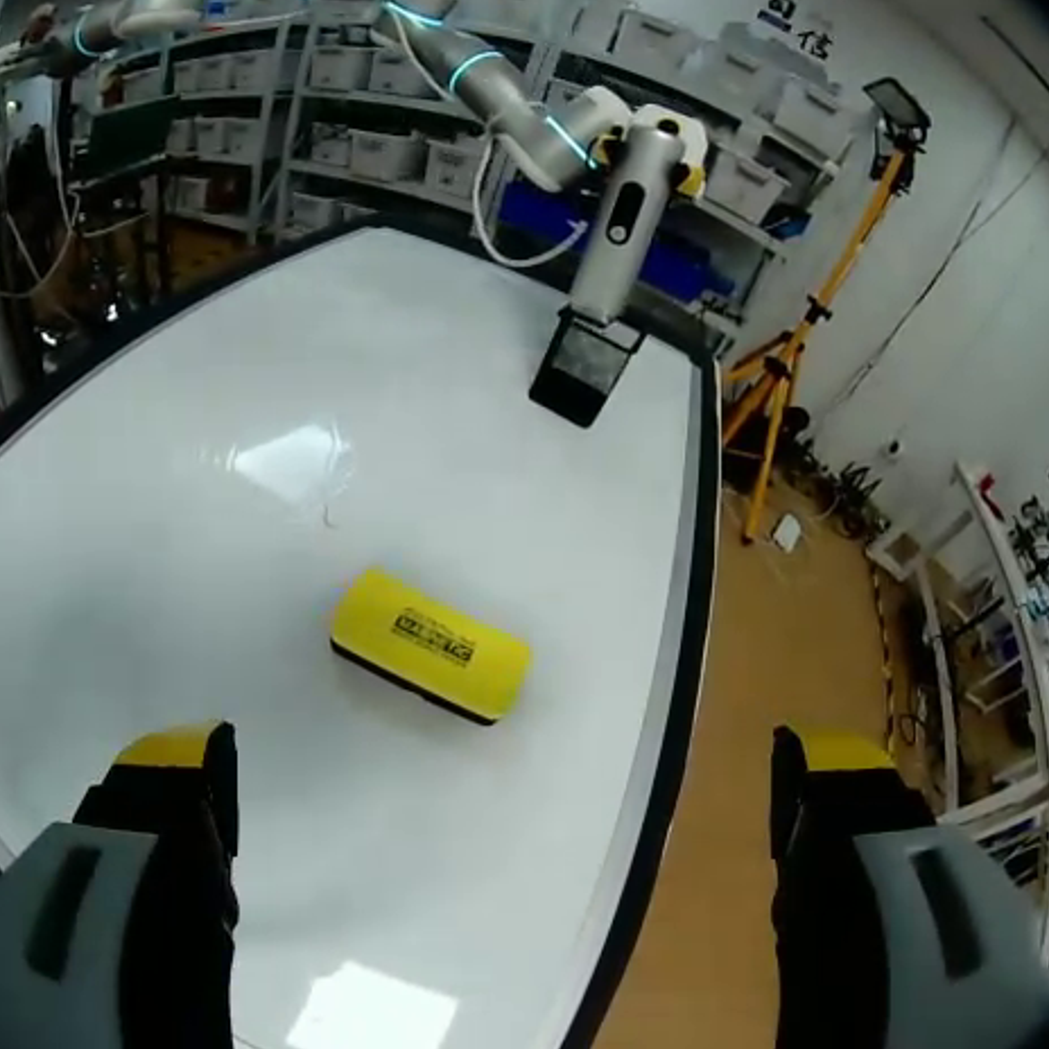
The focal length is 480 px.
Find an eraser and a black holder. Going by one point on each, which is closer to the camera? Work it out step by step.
Eraser: pixel (428, 643), depth: about 25.3 cm
Black holder: pixel (584, 365), depth: about 43.0 cm
Compare the depths: 25.3 < 43.0
Closer to the camera: eraser
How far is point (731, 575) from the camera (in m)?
1.560
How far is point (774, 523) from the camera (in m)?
1.833
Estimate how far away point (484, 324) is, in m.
0.537
